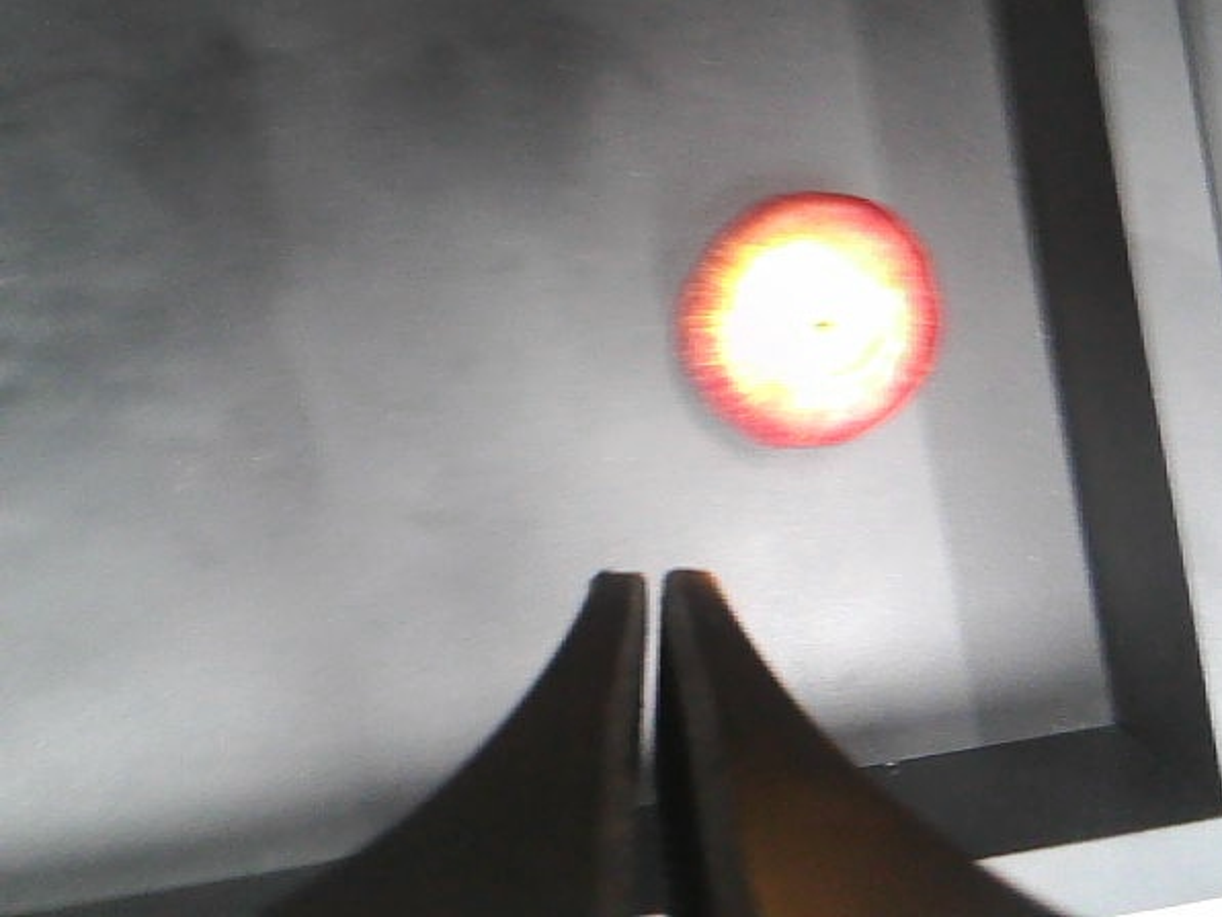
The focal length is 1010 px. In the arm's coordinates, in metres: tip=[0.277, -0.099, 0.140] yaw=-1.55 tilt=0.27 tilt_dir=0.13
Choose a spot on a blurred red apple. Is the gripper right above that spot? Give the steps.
Blurred red apple: at (810, 314)
Spot straight below the gripper: (675, 414)
Gap right in the picture: about 0.038 m
Gap up in the picture: about 0.037 m
Picture right, in the arm's axes = (cos(yaw), sin(yaw)) = (cos(-1.55), sin(-1.55)) = (0.021, -1.000)
Picture up, in the arm's axes = (-sin(yaw), cos(yaw)) = (1.000, 0.021)
Move = gap right * picture right + gap up * picture up = 0.038 * (0.021, -1.000) + 0.037 * (1.000, 0.021) = (0.038, -0.037) m
New position = tip + move = (0.277, -0.099) + (0.038, -0.037) = (0.315, -0.136) m
Length of the move = sqrt(0.038^2 + (-0.037)^2) = 0.053 m
Lined up (within 0.02 m)? 0.053 >= 0.02, so no
